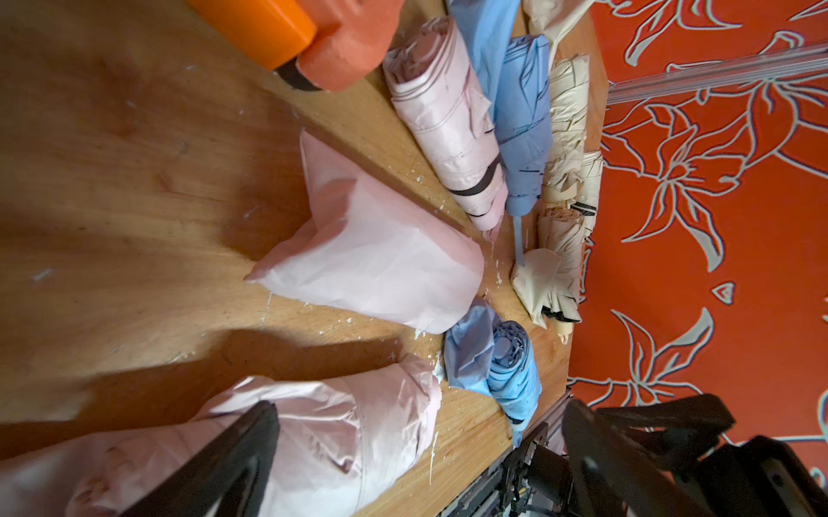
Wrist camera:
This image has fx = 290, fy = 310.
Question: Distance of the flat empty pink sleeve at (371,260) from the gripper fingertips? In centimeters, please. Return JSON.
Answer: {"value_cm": 7.0}

